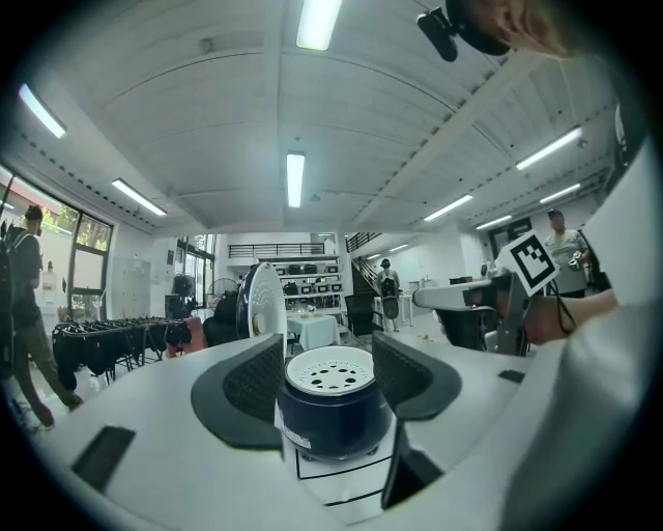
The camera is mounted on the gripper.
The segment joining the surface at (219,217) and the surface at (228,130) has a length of 7.7 ft.
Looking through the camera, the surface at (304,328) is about 6.9 ft away.
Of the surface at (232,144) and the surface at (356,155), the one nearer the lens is the surface at (232,144).
